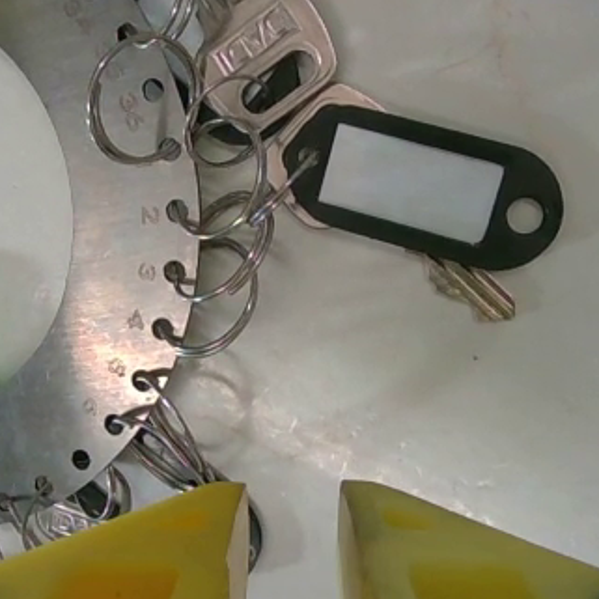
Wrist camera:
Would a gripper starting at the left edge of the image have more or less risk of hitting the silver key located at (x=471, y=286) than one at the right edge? Less
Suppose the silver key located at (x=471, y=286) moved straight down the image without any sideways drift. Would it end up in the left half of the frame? No
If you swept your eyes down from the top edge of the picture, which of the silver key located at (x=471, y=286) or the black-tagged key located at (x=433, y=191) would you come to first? The black-tagged key
